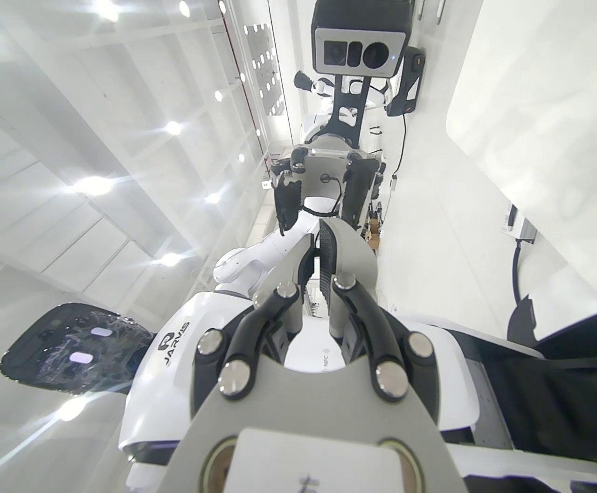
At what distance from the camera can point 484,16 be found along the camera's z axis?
0.391 meters

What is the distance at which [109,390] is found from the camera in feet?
1.482

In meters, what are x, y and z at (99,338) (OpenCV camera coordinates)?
(-0.473, 0.235, 0.453)

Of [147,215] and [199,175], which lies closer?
[147,215]

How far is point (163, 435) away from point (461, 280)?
1866 millimetres

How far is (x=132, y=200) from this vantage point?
398.2 centimetres

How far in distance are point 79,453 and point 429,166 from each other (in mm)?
6647

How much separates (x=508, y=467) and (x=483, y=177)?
149.5 cm

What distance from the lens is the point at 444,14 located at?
1.919m

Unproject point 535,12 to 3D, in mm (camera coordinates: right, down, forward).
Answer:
(309, -308, 288)

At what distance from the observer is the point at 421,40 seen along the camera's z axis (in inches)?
97.03

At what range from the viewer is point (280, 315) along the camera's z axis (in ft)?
0.250

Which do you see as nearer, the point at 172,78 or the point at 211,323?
the point at 211,323

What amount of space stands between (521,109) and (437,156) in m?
1.974

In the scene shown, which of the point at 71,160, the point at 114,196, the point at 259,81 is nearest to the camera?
the point at 71,160

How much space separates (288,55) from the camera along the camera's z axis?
578.4 cm

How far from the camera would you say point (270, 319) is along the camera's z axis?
0.247ft

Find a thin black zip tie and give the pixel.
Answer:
(322, 213)
